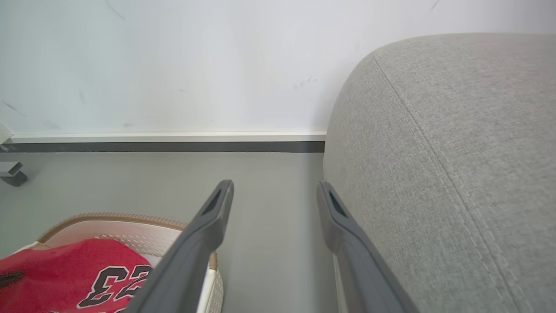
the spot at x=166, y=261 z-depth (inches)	2.6
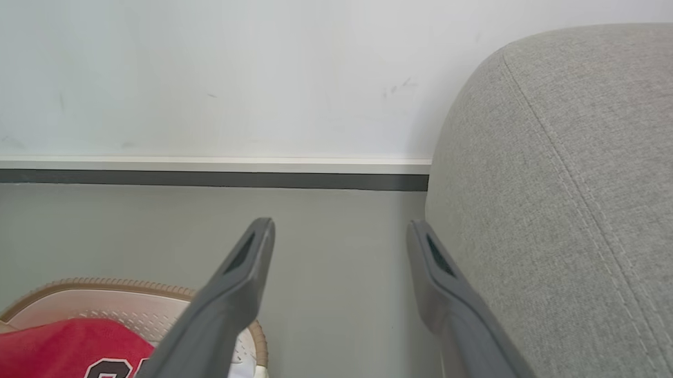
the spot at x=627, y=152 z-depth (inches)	6.9
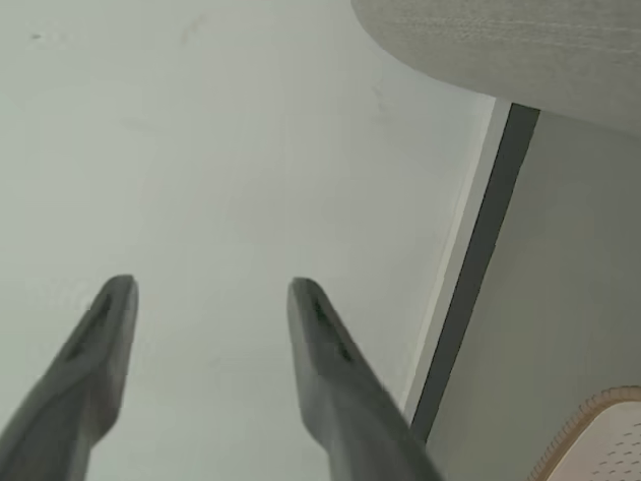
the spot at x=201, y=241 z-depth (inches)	24.1
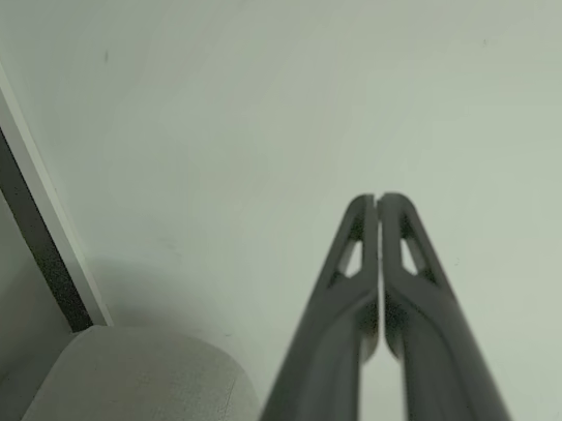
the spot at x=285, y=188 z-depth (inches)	26.8
